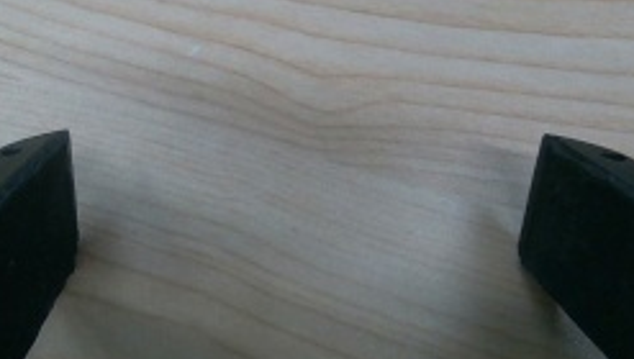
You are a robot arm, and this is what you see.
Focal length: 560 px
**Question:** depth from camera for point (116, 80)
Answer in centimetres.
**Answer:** Estimated at 11.3 centimetres.

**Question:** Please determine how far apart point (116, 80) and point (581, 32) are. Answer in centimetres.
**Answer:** Roughly 10.4 centimetres in a straight line.

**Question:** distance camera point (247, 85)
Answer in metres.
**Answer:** Close to 0.116 metres.

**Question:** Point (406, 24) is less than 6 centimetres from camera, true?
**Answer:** No

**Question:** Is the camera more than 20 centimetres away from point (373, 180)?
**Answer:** No

